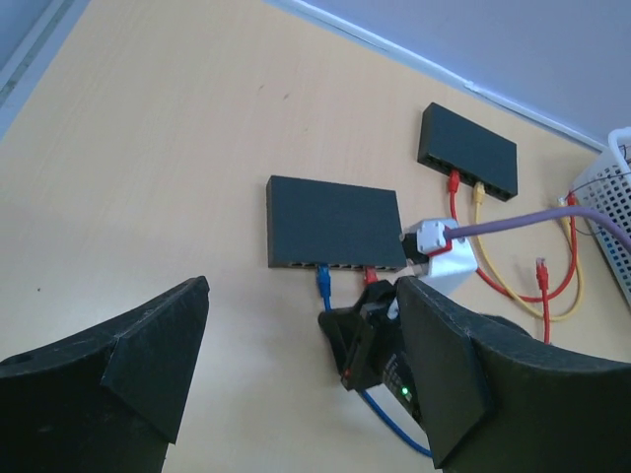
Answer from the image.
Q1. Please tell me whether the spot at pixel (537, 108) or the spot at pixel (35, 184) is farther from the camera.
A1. The spot at pixel (537, 108) is deeper.

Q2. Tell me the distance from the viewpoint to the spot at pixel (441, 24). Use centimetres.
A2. It's roughly 58.5 cm from the lens.

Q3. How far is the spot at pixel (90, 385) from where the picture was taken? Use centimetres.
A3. It's roughly 7.2 cm from the lens.

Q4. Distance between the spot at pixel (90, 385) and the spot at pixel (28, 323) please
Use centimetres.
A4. About 31.8 cm, straight-line.

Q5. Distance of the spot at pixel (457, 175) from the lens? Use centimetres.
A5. It's 53.5 cm away.

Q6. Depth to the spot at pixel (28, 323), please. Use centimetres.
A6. Around 31.7 cm.

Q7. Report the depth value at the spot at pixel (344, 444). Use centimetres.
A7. 37.1 cm.

